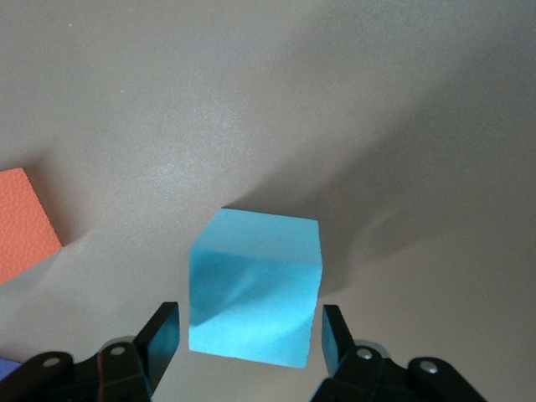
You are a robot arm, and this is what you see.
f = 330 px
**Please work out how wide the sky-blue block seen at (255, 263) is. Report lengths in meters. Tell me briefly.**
Probably around 0.059 m.

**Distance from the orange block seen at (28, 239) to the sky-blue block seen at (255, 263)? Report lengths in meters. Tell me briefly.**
About 0.155 m.

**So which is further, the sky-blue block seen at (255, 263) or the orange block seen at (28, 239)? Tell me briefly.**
The orange block is more distant.

